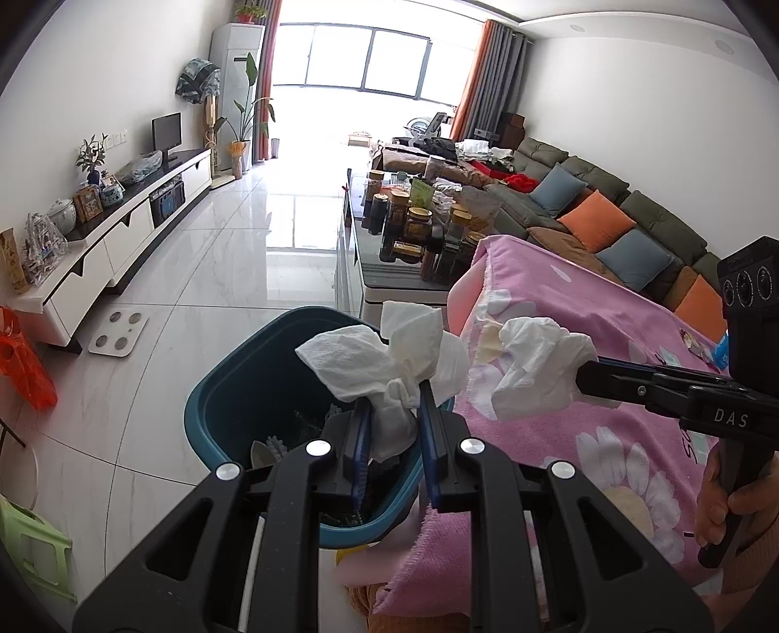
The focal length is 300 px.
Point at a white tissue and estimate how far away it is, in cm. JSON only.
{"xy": [350, 359], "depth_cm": 10.8}
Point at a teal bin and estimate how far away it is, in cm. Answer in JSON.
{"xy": [258, 394], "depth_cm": 27.8}
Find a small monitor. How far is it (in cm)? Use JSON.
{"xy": [171, 124], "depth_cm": 156.9}
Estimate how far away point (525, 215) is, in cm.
174.8
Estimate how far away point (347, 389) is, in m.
0.102
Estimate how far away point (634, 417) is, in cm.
19.5
